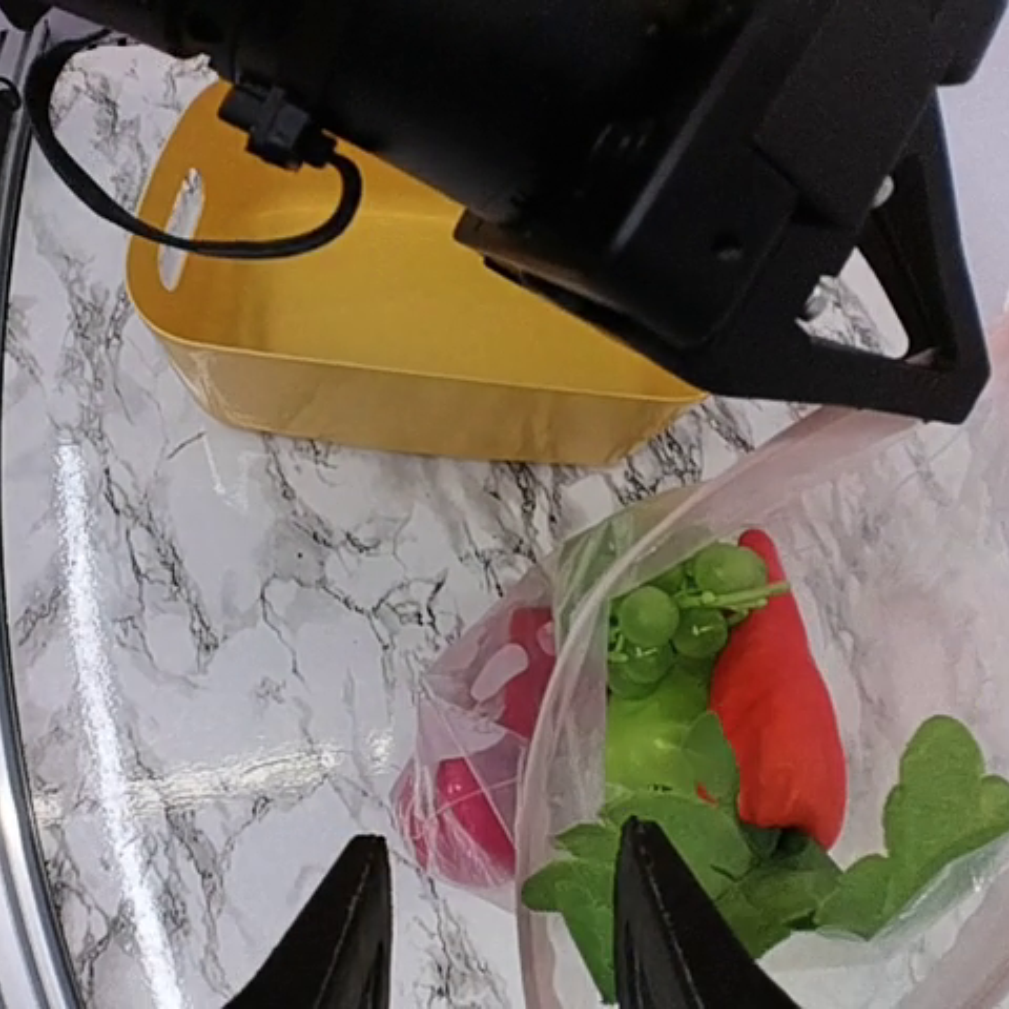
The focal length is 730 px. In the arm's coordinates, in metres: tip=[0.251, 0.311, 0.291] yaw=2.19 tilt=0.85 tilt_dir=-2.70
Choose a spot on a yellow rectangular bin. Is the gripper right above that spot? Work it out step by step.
Yellow rectangular bin: pixel (371, 341)
Spot straight below the gripper: (384, 796)
Gap right in the picture ≈ -0.018 m
Gap up in the picture ≈ 0.264 m
Picture right, in the arm's axes = (cos(yaw), sin(yaw)) = (cos(2.19), sin(2.19)) = (-0.580, 0.814)
Picture up, in the arm's axes = (-sin(yaw), cos(yaw)) = (-0.814, -0.580)
Move = gap right * picture right + gap up * picture up = -0.018 * (-0.580, 0.814) + 0.264 * (-0.814, -0.580) = (-0.204, -0.168) m
New position = tip + move = (0.251, 0.311) + (-0.204, -0.168) = (0.047, 0.143) m
Length of the move = sqrt((-0.204)^2 + (-0.168)^2) = 0.264 m
Lined up (within 0.02 m)? 0.264 >= 0.02, so no
